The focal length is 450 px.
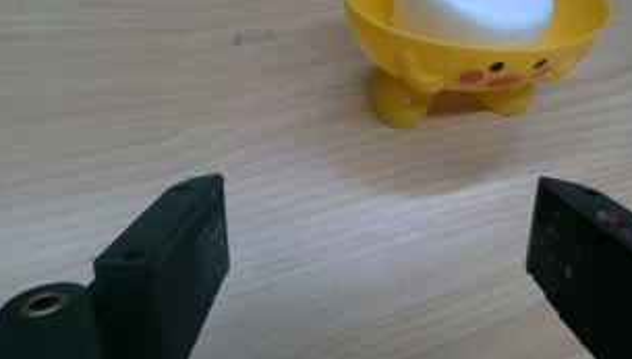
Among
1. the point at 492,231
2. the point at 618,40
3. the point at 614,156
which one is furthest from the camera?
the point at 618,40

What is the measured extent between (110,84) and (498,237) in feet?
0.612

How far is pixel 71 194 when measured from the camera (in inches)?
7.01

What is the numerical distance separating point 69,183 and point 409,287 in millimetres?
139

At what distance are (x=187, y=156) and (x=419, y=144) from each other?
0.347 feet

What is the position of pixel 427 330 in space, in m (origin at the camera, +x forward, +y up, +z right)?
(0.165, -0.056, 0.042)

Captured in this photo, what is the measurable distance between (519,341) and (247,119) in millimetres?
146

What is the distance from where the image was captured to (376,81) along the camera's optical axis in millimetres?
214

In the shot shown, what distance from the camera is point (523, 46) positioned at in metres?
0.176

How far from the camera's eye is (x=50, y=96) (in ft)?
0.661

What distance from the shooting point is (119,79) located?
0.212m

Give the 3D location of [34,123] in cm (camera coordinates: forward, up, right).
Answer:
(19.3, 2.4, -11.8)

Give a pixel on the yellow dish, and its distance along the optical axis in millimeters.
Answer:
(434, 52), 170 millimeters

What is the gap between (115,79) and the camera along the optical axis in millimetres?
212

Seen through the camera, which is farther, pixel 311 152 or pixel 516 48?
pixel 311 152

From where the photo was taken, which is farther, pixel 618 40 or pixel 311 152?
pixel 618 40

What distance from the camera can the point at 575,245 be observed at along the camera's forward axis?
82 millimetres

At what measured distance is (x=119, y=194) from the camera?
180mm
